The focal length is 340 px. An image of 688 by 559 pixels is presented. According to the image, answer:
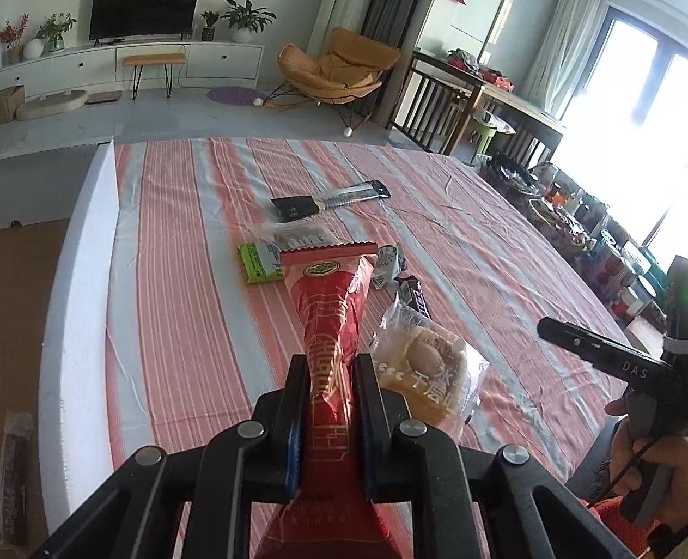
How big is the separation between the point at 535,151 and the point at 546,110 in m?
0.475

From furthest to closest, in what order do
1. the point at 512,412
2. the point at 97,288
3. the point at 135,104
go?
the point at 135,104, the point at 512,412, the point at 97,288

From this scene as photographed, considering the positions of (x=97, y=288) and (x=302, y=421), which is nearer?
(x=302, y=421)

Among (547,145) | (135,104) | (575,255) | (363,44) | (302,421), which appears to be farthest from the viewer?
(547,145)

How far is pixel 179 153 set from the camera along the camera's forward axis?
48.0 cm

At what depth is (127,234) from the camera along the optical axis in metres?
0.330

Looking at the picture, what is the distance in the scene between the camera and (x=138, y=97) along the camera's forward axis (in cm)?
185.6

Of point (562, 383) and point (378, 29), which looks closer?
point (562, 383)

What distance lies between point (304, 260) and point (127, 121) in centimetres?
216.8

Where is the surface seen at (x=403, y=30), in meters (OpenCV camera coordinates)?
(0.474, -1.889, 2.012)

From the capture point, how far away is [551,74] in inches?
90.71

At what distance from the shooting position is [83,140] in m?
1.344

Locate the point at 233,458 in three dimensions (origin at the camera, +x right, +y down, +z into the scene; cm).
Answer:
(-2.4, 4.0, 6.4)

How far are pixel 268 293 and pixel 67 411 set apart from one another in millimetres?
233

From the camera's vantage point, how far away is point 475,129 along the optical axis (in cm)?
189.1

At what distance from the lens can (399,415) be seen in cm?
8.6

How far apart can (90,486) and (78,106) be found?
261.9 centimetres

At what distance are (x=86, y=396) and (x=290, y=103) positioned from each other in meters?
2.437

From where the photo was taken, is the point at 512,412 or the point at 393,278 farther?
the point at 393,278

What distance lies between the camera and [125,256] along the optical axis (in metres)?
0.307

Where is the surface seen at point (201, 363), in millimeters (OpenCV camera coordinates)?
(-120, 71, 260)

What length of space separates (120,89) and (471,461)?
2.901 m

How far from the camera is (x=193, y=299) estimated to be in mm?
302
